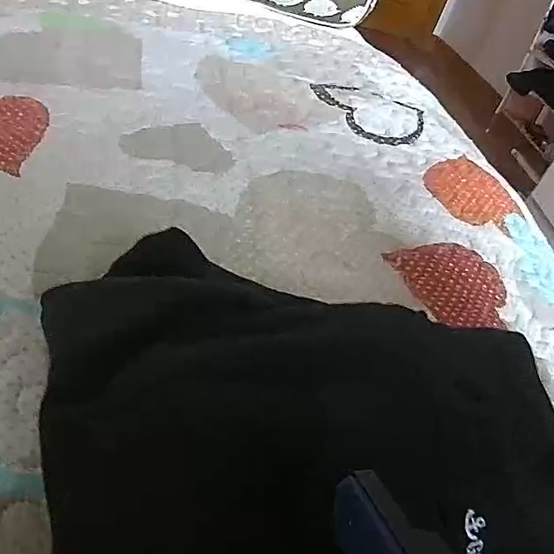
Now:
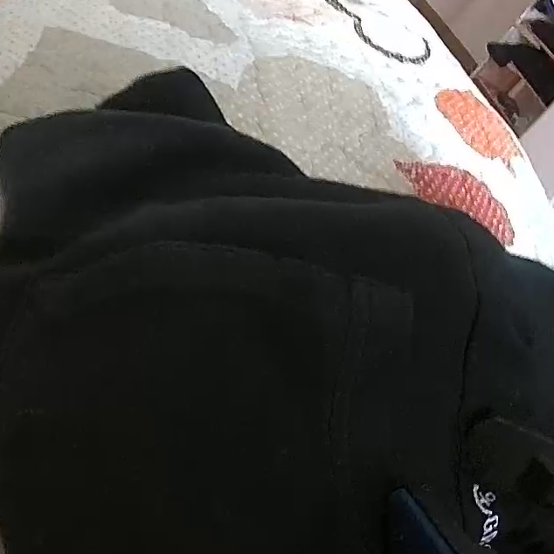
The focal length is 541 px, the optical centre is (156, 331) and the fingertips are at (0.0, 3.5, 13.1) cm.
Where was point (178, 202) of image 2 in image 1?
[180, 345]
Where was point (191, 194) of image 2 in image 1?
[189, 337]
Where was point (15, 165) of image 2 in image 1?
[53, 328]
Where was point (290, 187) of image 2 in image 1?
[266, 322]
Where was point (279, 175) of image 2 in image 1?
[258, 310]
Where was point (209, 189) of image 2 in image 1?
[202, 331]
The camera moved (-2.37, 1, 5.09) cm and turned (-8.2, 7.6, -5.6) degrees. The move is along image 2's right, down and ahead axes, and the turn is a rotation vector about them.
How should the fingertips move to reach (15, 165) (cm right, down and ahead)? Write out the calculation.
Same point in image 1: (53, 328)
Lens distortion: too large to triangulate
Depth ≈ 13.4 cm
Right of the camera ≈ -3.7 cm
Down from the camera ≈ -4.4 cm
From the fingertips = (right, down, depth) - fingertips = (-3.7, -4.4, 13.4) - (0.0, 3.5, 13.1) = (-3.7, -7.9, 0.3) cm
Is that point where the fingertips would close? no
